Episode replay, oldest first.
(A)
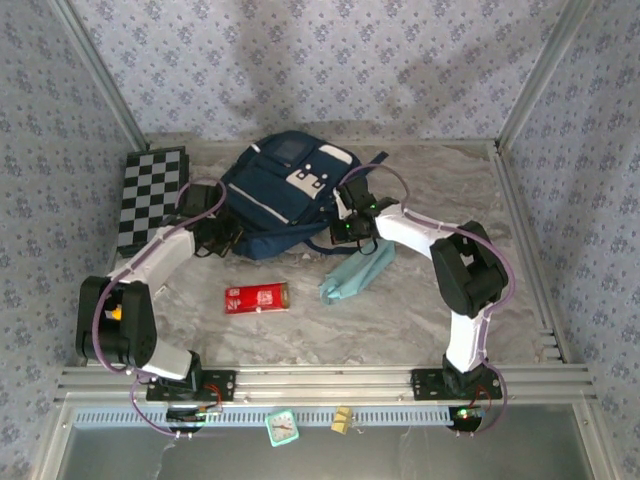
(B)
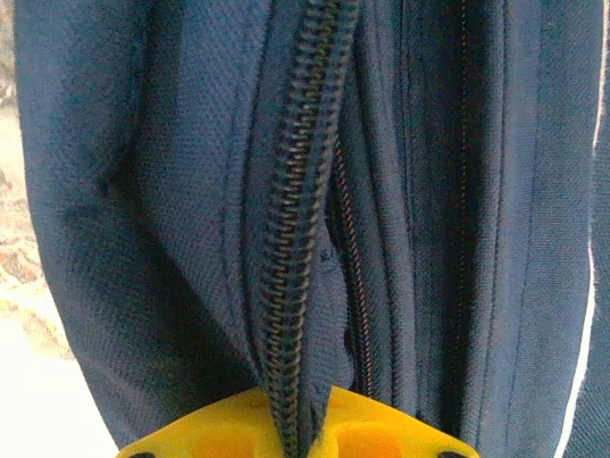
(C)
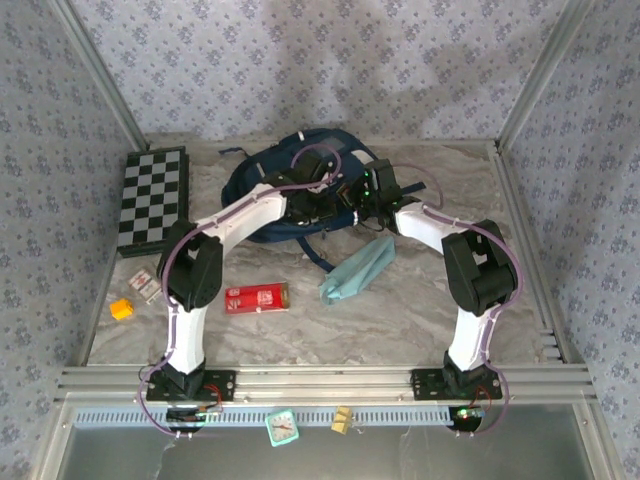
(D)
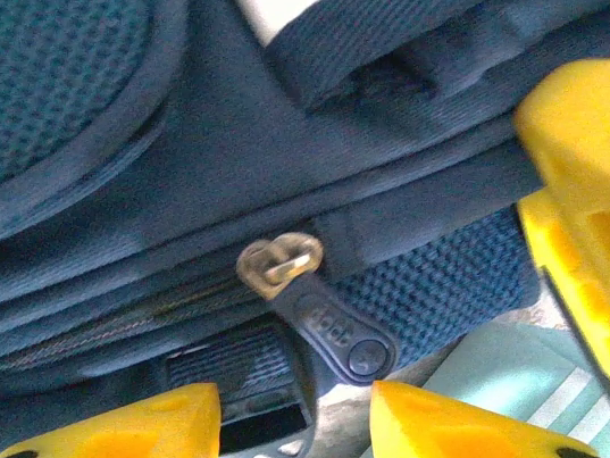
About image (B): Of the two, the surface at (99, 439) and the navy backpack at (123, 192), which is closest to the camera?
navy backpack at (123, 192)
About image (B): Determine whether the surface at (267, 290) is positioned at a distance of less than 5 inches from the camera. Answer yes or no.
Yes.
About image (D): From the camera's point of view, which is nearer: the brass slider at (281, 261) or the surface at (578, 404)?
brass slider at (281, 261)
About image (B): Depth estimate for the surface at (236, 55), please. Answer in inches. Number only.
2.5
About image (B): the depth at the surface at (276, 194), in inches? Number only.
2.5
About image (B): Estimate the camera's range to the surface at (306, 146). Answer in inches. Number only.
2.5
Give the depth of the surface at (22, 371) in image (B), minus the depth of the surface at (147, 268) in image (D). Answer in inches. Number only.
2.0
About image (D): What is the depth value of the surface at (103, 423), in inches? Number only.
2.8
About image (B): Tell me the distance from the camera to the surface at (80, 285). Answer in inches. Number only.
3.1
